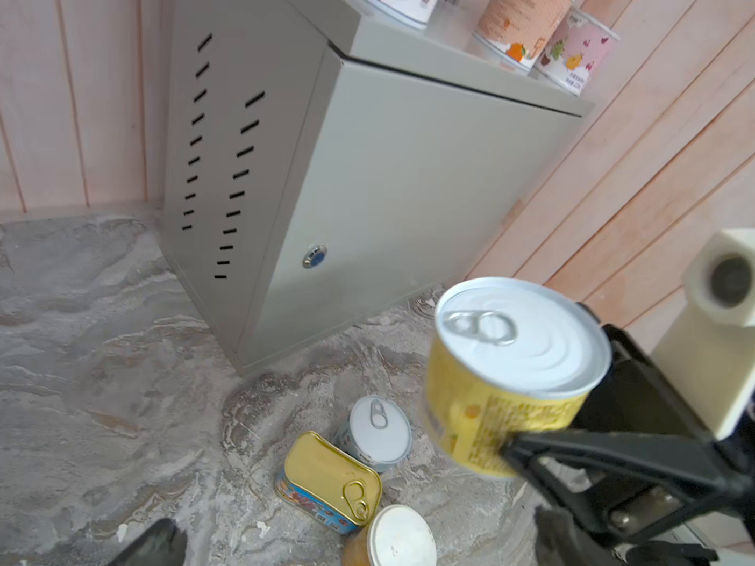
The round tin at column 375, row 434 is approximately 7.6cm in width.
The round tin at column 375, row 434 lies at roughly 39.4cm from the camera.
